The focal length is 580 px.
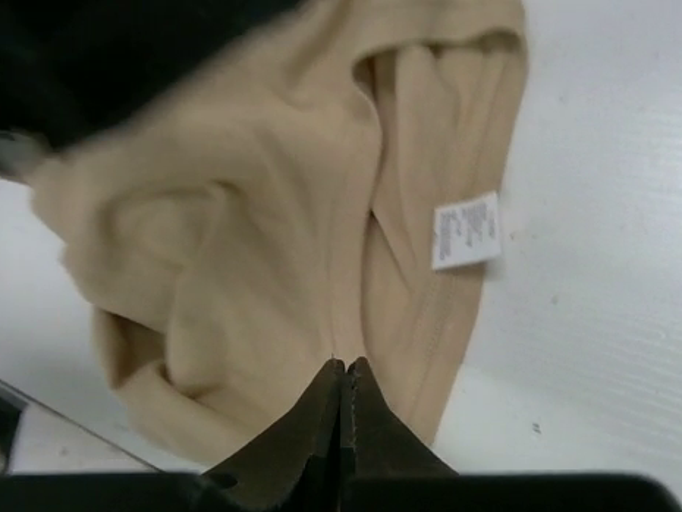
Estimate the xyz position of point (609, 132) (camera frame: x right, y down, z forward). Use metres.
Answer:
(0.113, -0.052, 0.241)

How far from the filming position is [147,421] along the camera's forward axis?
1.064 ft

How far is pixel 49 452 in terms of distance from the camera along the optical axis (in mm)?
381

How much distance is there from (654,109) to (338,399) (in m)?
0.20

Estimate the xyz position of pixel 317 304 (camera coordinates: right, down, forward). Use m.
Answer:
(-0.011, 0.024, 0.285)

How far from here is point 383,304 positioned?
0.911ft

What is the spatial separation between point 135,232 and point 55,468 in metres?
0.18

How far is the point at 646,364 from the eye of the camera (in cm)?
21.9

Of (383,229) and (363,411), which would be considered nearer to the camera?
(363,411)

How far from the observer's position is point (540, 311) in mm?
243

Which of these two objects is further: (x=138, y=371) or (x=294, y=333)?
(x=138, y=371)

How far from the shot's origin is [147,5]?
0.485 feet

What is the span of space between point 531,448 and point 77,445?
287mm

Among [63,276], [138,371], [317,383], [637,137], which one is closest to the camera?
[317,383]

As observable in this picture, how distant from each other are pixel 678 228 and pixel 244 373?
21.1 centimetres

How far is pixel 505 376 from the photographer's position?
24.6 centimetres

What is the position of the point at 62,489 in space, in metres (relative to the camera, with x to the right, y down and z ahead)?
(-0.016, 0.014, 0.034)

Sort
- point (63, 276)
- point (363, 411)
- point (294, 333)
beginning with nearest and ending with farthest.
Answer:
point (363, 411) → point (294, 333) → point (63, 276)

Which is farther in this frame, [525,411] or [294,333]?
[294,333]

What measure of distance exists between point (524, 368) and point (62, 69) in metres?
0.20

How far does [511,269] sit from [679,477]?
105mm

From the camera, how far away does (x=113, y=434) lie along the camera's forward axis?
14.03 inches

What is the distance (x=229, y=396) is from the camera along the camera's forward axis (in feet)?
1.00
